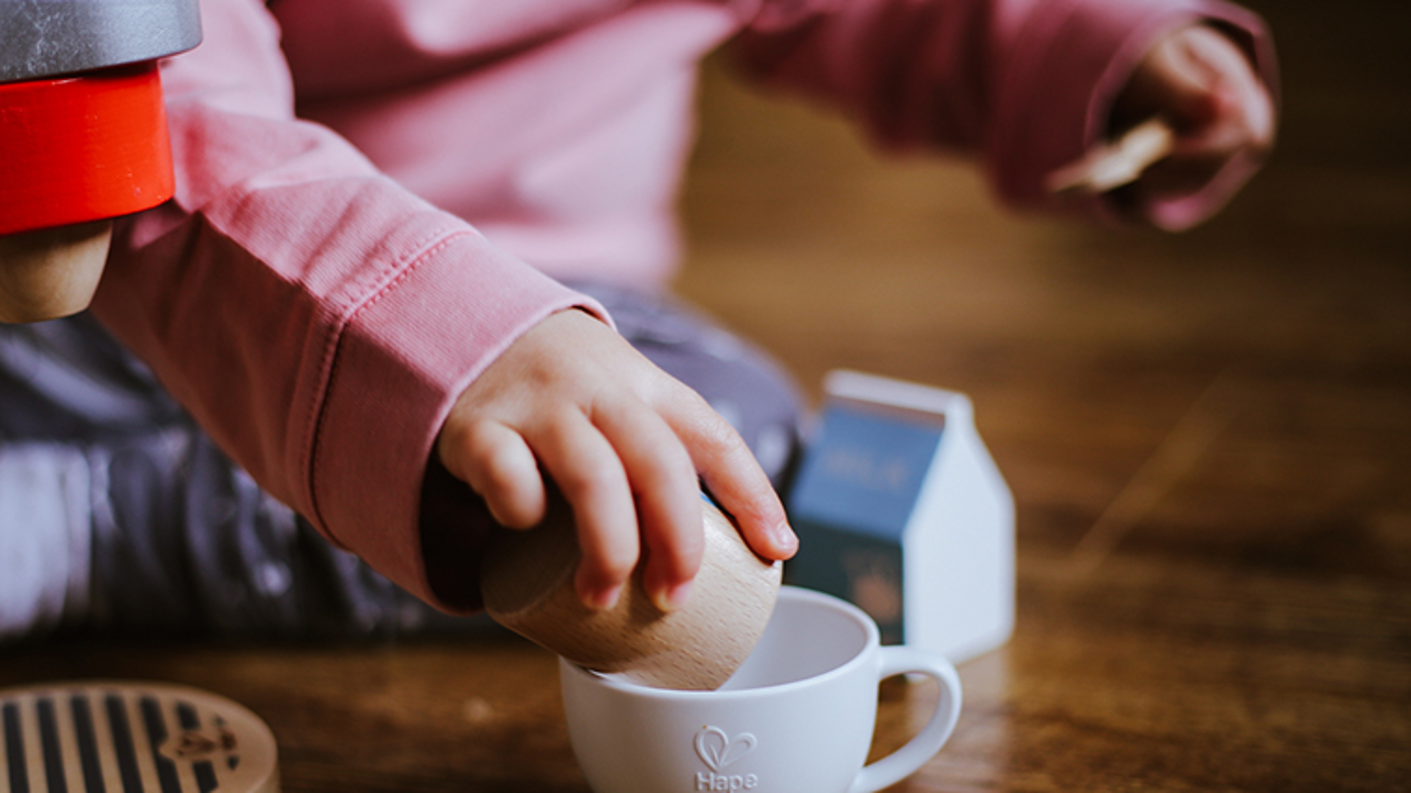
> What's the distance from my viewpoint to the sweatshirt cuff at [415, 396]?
It's about 0.430 meters away.
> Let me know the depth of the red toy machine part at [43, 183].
Close to 0.428 meters.
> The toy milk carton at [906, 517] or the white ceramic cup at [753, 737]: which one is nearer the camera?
The white ceramic cup is closest.
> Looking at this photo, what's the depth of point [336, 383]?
Point [336, 383] sits about 0.444 meters away.
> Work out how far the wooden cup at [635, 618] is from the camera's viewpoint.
It's 0.429 meters away.
